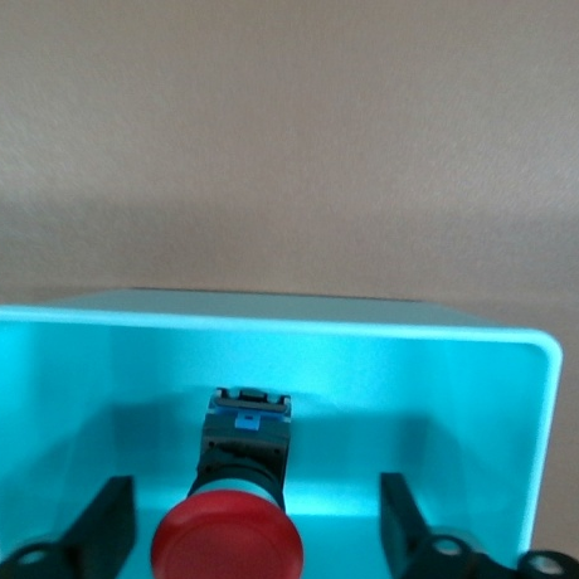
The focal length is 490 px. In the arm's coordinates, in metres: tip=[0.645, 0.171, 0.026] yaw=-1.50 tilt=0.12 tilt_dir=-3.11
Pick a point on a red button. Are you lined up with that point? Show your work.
Red button: pixel (227, 560)
Going straight down, the gripper lands at: (259, 491)
Offset right in the picture ≈ -0.004 m
Offset up in the picture ≈ 0.011 m, ignoring height (the point only appears below the landing spot because of the viewpoint)
Picture right, in the arm's axes = (cos(yaw), sin(yaw)) = (cos(-1.50), sin(-1.50)) = (0.071, -0.997)
Picture up, in the arm's axes = (-sin(yaw), cos(yaw)) = (0.997, 0.071)
Move = offset right × picture right + offset up × picture up = -0.004 × (0.071, -0.997) + 0.011 × (0.997, 0.071) = (0.011, 0.005) m
Goal = tip + move = (0.645, 0.171) + (0.011, 0.005) = (0.656, 0.176) m
Length of the move = √(0.011² + 0.005²) = 0.012 m
Lined up (within 0.02 m)? 0.012 < 0.02, so yes
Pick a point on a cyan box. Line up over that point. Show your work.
Cyan box: pixel (22, 415)
Going straight down, the gripper lands at: (259, 491)
Offset right in the picture ≈ -0.061 m
Offset up in the picture ≈ 0.040 m
Picture right, in the arm's axes = (cos(yaw), sin(yaw)) = (cos(-1.50), sin(-1.50)) = (0.071, -0.997)
Picture up, in the arm's axes = (-sin(yaw), cos(yaw)) = (0.997, 0.071)
Move = offset right × picture right + offset up × picture up = -0.061 × (0.071, -0.997) + 0.040 × (0.997, 0.071) = (0.036, 0.064) m
Goal = tip + move = (0.645, 0.171) + (0.036, 0.064) = (0.681, 0.235) m
Length of the move = √(0.036² + 0.064²) = 0.073 m
Lined up to begin with (within 0.02 m)? 0.073 ≥ 0.02, so no
